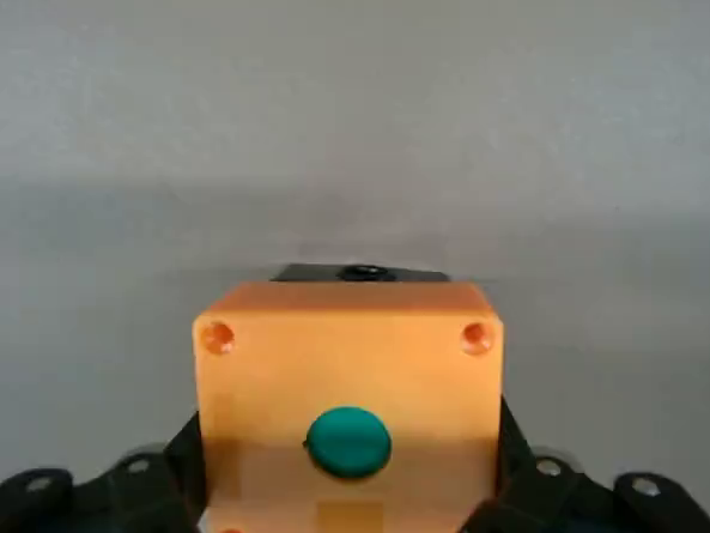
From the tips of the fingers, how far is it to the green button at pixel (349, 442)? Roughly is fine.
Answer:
It measures 4 centimeters.
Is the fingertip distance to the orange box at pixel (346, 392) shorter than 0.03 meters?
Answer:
No.
